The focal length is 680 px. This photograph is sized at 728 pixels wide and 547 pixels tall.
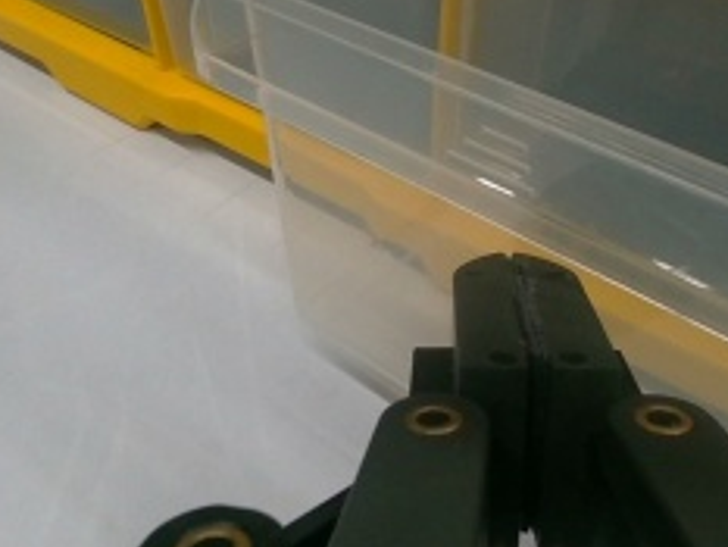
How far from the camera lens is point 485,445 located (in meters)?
0.067

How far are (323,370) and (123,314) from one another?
62mm

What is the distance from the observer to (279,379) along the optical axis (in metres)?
0.185

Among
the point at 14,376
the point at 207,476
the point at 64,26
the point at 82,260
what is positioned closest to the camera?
the point at 207,476

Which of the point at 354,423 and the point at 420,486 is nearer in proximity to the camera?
the point at 420,486

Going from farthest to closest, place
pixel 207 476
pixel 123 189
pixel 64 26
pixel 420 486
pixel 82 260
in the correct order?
pixel 64 26, pixel 123 189, pixel 82 260, pixel 207 476, pixel 420 486

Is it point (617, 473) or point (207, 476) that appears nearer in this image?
point (617, 473)

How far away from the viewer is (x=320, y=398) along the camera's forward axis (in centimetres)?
18.1

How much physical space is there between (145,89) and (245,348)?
0.114 metres

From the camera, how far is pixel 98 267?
0.721 ft

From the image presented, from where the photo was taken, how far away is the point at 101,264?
0.724 ft

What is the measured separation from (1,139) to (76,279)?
0.090m

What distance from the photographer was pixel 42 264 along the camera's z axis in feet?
0.725

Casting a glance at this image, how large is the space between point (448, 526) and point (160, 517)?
11.9cm

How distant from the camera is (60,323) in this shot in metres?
0.203

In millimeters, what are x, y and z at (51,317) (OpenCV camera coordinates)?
(-87, 13, 205)

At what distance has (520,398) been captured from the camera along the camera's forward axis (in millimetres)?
75

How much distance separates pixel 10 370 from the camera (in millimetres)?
191

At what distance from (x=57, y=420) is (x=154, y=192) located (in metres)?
0.094

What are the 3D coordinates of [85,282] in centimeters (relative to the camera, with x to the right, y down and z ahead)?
(-8.2, 0.3, 21.5)

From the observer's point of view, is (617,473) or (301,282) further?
(301,282)

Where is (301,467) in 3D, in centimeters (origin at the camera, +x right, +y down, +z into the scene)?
(-1.5, 4.7, 16.6)

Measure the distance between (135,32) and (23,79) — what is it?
0.072 m
